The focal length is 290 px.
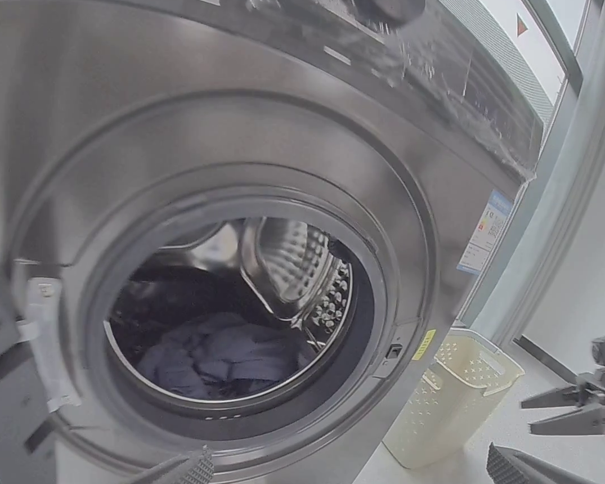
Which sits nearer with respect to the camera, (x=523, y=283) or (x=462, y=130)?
(x=462, y=130)

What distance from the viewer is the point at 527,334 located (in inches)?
73.78

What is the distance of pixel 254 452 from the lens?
32.4 cm

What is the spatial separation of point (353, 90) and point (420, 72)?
61 millimetres

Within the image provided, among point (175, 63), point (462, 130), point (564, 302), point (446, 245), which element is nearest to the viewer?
point (175, 63)

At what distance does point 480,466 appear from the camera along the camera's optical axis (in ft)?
2.138

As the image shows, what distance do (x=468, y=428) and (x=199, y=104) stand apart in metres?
0.954

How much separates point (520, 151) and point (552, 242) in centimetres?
178.5

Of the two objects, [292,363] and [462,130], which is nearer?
[462,130]

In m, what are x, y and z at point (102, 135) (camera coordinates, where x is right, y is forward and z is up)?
(-0.124, 0.164, 0.070)

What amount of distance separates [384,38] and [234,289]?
462mm

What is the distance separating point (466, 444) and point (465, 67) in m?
1.089

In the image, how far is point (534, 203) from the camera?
152.1cm

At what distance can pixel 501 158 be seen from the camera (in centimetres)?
28.4

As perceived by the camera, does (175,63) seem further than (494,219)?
No

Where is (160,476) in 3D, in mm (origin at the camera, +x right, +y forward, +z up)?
(-45, 65, -66)

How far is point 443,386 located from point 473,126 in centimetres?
57.4

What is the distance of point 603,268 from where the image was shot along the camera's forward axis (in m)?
1.467

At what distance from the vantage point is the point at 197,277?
0.514 metres

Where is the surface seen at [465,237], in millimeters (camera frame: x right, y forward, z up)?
(192, 317, 12)

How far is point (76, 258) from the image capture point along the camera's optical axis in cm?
18.3

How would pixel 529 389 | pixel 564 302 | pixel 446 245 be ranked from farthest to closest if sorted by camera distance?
1. pixel 564 302
2. pixel 529 389
3. pixel 446 245

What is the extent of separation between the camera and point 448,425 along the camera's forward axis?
567 millimetres
